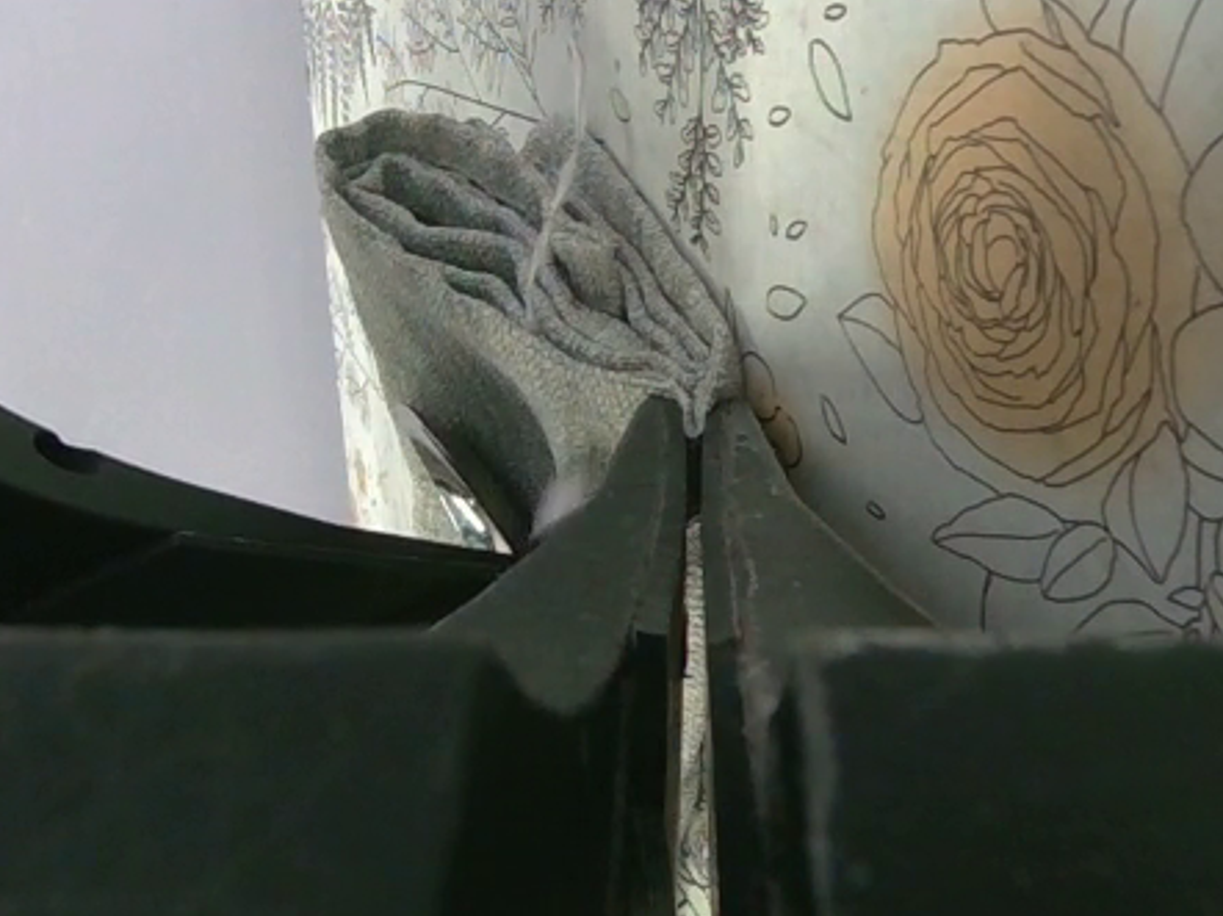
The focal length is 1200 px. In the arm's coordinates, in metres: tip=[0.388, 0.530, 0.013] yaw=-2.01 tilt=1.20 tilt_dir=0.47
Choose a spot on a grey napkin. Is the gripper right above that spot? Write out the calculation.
Grey napkin: pixel (527, 372)
Going straight down, the gripper lands at: (699, 429)
Error right in the image ≈ -0.021 m
Error up in the image ≈ 0.003 m
Image right, in the arm's axes = (cos(yaw), sin(yaw)) = (cos(-2.01), sin(-2.01)) = (-0.425, -0.905)
Image up, in the arm's axes = (-sin(yaw), cos(yaw)) = (0.905, -0.425)
Move = error right × image right + error up × image up = -0.021 × (-0.425, -0.905) + 0.003 × (0.905, -0.425) = (0.012, 0.018) m
Target = tip + move = (0.388, 0.530) + (0.012, 0.018) = (0.400, 0.548) m
Length of the move = √(0.012² + 0.018²) = 0.022 m
Lined up (within 0.02 m)? 0.022 ≥ 0.02, so no
